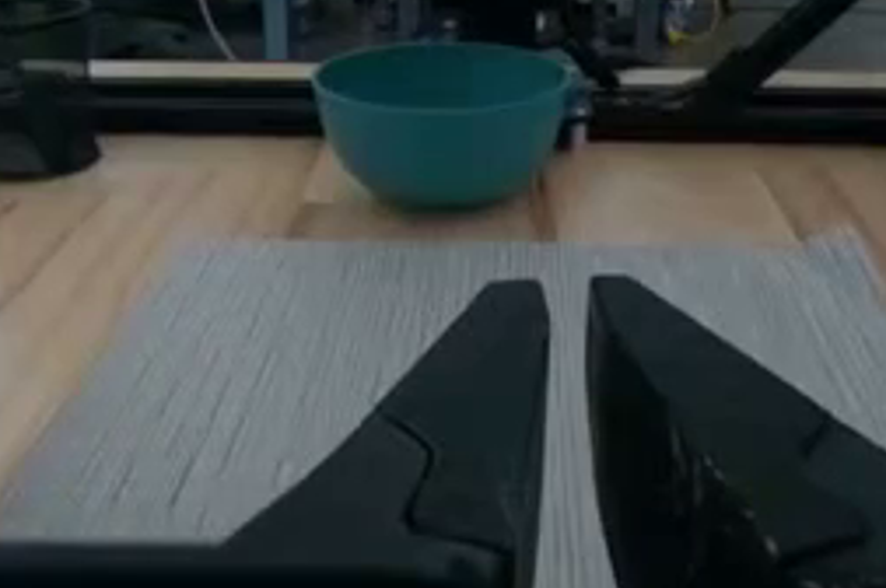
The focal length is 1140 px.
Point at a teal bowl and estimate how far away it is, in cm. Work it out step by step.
Location: (407, 117)
Opposite edges: (323, 126), (558, 126)
Size in the image = 558 − 323 = 235 px
Actual size ≈ 13.3 cm
Depth = focal length × actual size / size in the image = 1140 × 13.3 / 235 = 64.5 cm
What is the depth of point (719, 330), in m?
0.521
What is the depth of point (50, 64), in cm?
68.5
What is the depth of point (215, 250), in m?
0.595
